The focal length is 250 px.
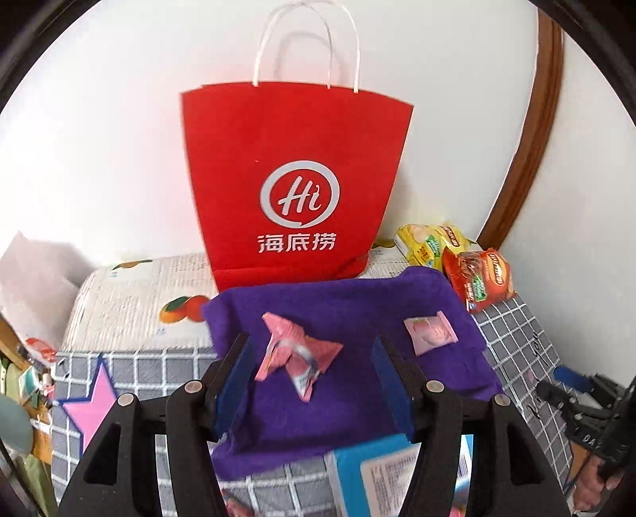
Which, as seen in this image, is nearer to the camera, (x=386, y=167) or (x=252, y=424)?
(x=252, y=424)

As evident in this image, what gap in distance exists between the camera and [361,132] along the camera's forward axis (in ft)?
0.677

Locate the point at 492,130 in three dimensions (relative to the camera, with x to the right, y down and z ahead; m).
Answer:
(0.388, -0.316, 0.353)

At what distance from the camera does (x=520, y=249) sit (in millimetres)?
495

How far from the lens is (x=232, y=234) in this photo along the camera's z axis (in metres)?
0.267

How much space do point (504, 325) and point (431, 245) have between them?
0.212 meters

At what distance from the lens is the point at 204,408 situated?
2.61 inches

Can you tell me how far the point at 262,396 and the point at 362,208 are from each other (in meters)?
0.244

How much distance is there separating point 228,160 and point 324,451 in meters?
0.290

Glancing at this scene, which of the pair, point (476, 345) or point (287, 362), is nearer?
point (287, 362)

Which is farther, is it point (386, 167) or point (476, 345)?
point (476, 345)

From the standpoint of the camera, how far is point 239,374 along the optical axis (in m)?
0.089

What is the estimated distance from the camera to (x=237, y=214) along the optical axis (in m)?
0.249

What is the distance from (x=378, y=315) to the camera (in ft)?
1.095

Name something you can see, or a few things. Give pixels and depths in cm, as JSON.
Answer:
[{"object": "purple cloth", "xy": [350, 298], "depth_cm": 33.5}, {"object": "crumpled pink wrappers", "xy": [296, 356], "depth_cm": 23.0}]

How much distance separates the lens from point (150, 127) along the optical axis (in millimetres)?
228

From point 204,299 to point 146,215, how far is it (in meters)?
0.170

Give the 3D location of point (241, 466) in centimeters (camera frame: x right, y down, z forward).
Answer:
(-6.9, 18.0, 17.2)
